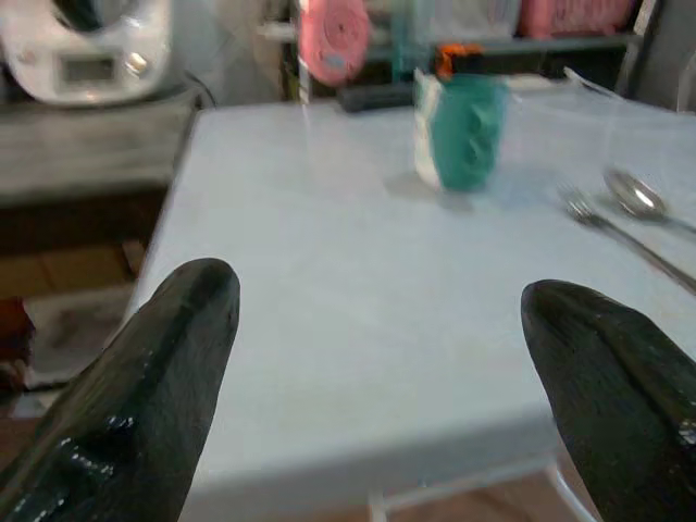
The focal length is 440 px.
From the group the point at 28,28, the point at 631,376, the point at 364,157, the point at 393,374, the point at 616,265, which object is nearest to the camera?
the point at 631,376

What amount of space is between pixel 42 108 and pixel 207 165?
57.2 cm

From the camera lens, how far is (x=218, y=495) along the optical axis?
178mm

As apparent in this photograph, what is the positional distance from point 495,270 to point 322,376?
15.0 centimetres

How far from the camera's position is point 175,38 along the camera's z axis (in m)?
0.876

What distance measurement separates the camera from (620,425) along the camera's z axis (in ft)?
0.223

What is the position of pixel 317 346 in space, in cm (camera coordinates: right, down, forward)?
(-1.9, 4.7, 24.1)

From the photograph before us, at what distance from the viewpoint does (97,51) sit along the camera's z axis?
811mm

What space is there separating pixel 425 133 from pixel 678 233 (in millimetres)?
219

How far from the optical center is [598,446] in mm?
73

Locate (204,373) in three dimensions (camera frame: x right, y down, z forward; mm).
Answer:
(-27, 21, 81)

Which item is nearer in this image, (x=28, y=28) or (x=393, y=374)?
(x=393, y=374)

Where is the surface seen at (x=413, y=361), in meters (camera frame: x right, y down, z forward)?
(0.032, 0.053, 0.230)

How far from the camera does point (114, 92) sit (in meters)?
0.803

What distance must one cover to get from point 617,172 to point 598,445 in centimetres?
40.0

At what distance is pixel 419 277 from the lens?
297mm

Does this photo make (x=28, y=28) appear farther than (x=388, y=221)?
Yes

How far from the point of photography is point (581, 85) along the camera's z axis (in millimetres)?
839

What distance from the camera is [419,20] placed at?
0.805 metres

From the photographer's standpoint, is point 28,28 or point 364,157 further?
point 28,28

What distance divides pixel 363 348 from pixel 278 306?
65mm

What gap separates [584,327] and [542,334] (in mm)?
16

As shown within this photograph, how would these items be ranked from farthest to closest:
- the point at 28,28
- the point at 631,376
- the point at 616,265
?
the point at 28,28 > the point at 616,265 > the point at 631,376
